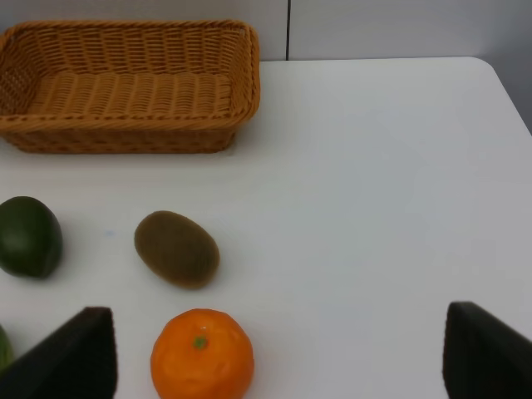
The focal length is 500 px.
<question>The kiwi is on the left or the right of the end effector?</question>
<answer>In this image, the kiwi sits on the gripper's left.</answer>
<question>Where is the orange vertically relative to where my hand is pointing, in the wrist camera image? Round it.</question>
<answer>In the end effector's frame, the orange's up/down displacement from the approach line is 15 centimeters down.</answer>
<question>How far in the gripper's pointing direction does the kiwi lie beyond the fingertips? Round it.</question>
<answer>The approach-axis offset between the TCP and the kiwi is 27 centimeters.</answer>
